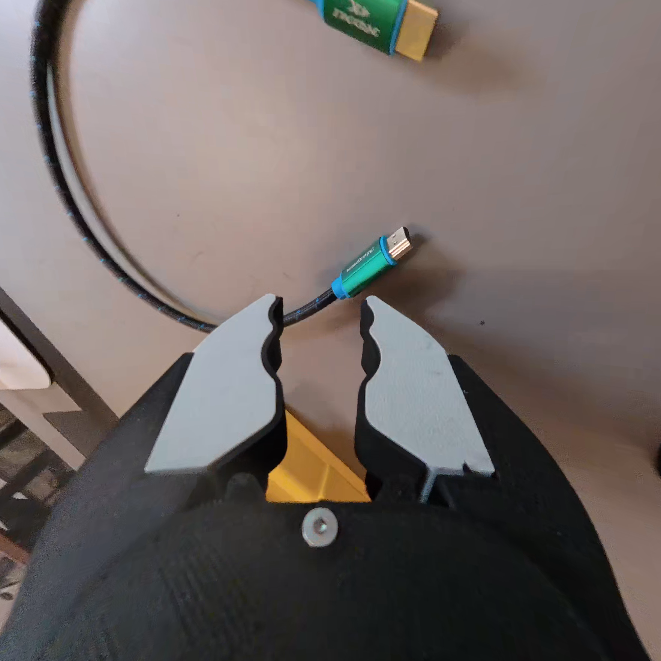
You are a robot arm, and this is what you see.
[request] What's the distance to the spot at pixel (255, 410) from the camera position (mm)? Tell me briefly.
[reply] 75 mm, roughly.
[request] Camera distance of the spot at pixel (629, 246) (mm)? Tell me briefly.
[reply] Roughly 117 mm from the viewpoint.
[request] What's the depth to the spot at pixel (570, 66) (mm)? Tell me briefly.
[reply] Estimated at 95 mm.
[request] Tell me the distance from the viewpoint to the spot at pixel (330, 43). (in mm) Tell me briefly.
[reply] Approximately 105 mm.
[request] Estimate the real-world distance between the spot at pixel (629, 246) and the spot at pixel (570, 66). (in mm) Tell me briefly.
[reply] The distance is about 68 mm.
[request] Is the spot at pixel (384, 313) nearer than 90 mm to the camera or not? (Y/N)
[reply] N.
